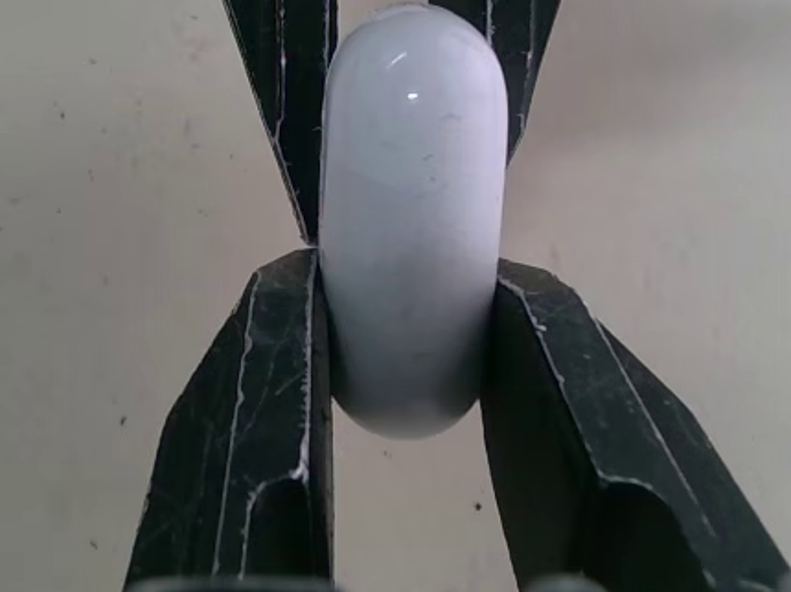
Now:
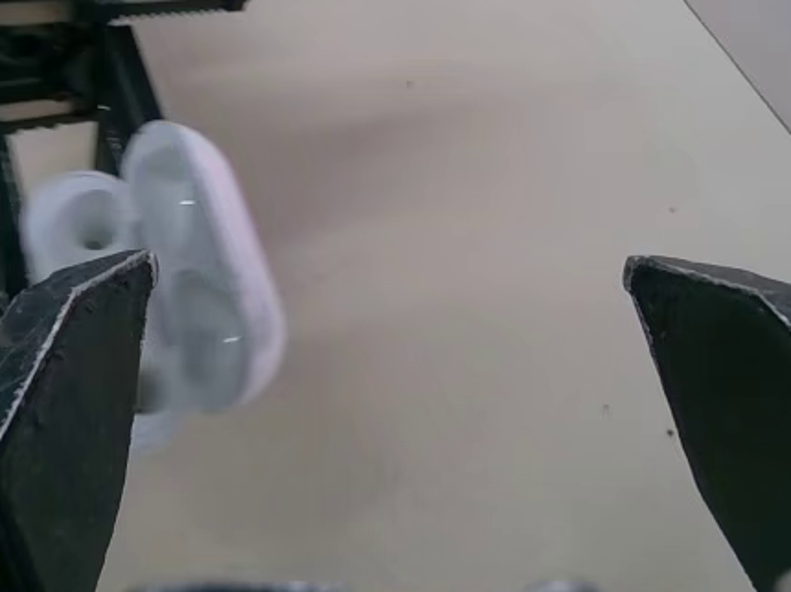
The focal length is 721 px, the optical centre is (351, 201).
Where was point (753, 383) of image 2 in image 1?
on the gripper
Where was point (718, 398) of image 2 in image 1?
on the gripper
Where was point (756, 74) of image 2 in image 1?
out of view
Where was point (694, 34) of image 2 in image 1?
out of view
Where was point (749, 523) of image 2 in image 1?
on the gripper
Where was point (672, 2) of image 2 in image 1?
out of view
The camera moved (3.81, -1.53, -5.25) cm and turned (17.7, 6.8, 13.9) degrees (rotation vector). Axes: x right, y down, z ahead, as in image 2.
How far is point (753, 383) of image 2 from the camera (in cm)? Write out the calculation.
In image 1: it moves with the camera, so can't triangulate
Estimated depth ≈ 7.6 cm
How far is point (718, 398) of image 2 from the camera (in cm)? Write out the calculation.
In image 1: it moves with the camera, so can't triangulate
Estimated depth ≈ 8.2 cm
